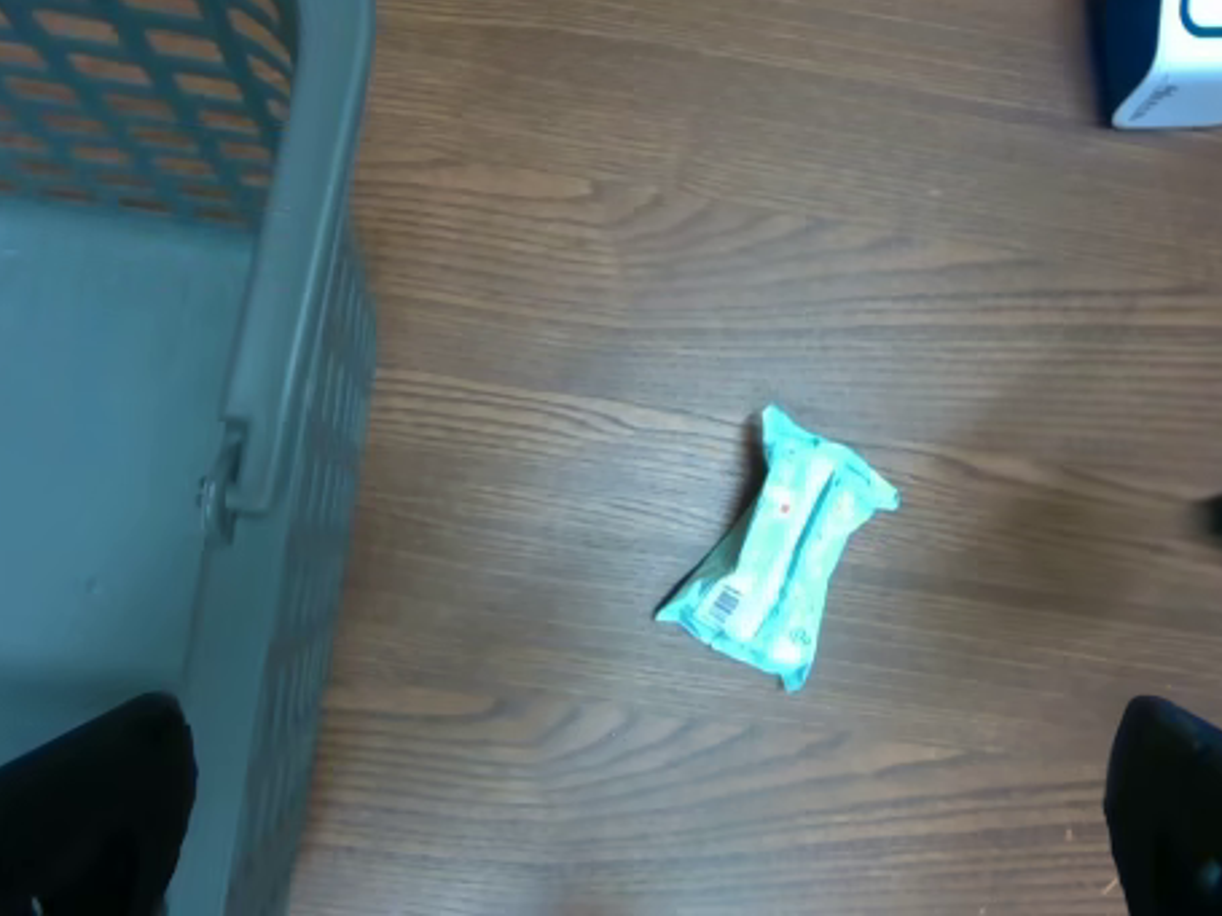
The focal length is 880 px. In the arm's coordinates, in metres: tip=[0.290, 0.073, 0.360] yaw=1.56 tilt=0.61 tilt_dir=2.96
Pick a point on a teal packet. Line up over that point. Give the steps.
Teal packet: at (750, 597)
Where the gripper would land: (553, 600)
Error right in the image ≈ 0.098 m
Error up in the image ≈ 0.003 m
Image right, in the arm's axes = (cos(yaw), sin(yaw)) = (cos(1.56), sin(1.56)) = (0.011, 1.000)
Image up, in the arm's axes = (-sin(yaw), cos(yaw)) = (-1.000, 0.011)
Move = error right · image right + error up · image up = 0.098 · (0.011, 1.000) + 0.003 · (-1.000, 0.011) = (-0.002, 0.098) m
New position = tip + move = (0.290, 0.073) + (-0.002, 0.098) = (0.288, 0.171) m
Length of the move = √((-0.002)² + 0.098²) = 0.098 m
Lined up before the move (within 0.02 m)? 0.098 ≥ 0.02, so no
